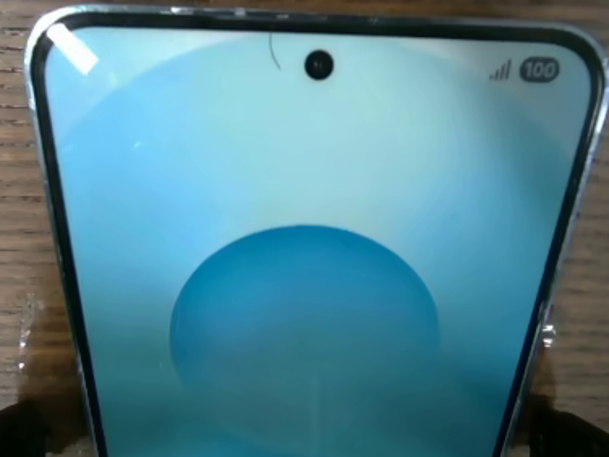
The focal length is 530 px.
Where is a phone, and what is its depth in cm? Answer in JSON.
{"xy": [316, 167], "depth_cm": 6.9}
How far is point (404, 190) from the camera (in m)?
0.070
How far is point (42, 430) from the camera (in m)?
0.096
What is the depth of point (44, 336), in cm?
8.8
